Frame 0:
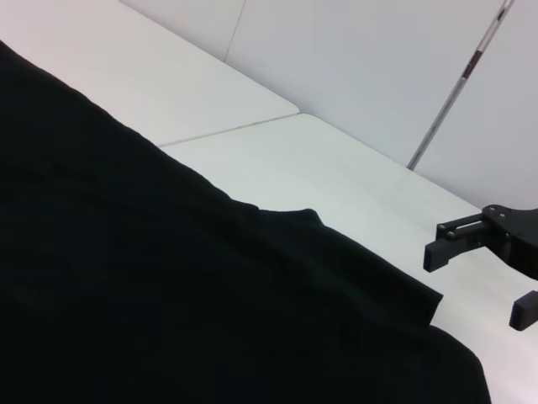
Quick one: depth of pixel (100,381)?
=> 11 inches
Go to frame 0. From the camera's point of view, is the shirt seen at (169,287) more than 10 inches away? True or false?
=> true
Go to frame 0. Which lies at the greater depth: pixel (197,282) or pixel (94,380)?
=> pixel (197,282)
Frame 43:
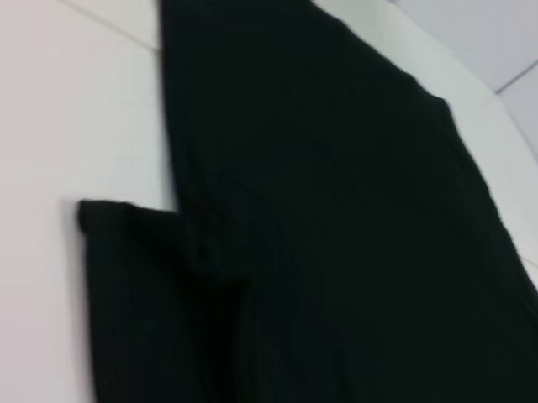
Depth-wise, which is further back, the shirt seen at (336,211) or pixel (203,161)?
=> the shirt seen at (336,211)
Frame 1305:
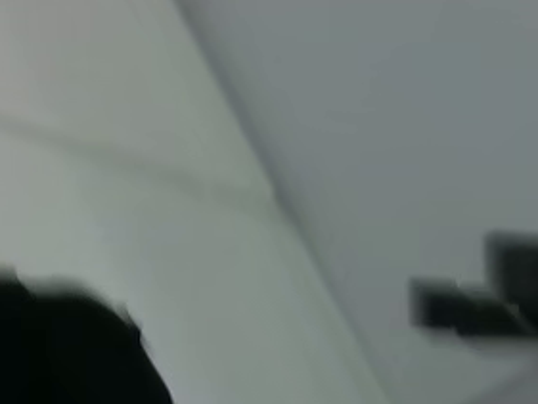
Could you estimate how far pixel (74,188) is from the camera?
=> 23 inches
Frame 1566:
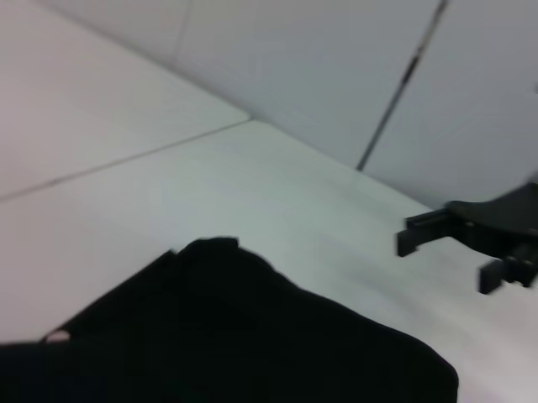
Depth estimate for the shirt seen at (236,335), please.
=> 15 inches
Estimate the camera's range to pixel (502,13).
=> 28 inches
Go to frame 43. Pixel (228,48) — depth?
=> 17 inches
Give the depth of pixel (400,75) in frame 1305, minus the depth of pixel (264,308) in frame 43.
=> 23 inches
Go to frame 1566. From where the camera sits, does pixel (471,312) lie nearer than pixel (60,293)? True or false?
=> false
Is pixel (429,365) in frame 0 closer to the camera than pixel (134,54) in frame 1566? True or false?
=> true
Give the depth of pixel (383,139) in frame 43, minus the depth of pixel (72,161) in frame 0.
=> 4 inches
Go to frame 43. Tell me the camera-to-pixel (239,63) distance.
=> 17 inches
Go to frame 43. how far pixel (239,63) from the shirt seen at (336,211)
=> 6 inches
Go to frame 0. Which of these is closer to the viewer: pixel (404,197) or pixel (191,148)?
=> pixel (191,148)
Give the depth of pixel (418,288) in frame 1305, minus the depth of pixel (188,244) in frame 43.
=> 23 inches
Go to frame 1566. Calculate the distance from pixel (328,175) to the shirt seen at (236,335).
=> 17 inches
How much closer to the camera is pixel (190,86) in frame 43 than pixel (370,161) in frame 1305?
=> 20 inches
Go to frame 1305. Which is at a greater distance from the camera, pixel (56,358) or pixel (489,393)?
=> pixel (489,393)
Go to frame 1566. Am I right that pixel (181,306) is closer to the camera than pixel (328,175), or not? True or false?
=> true
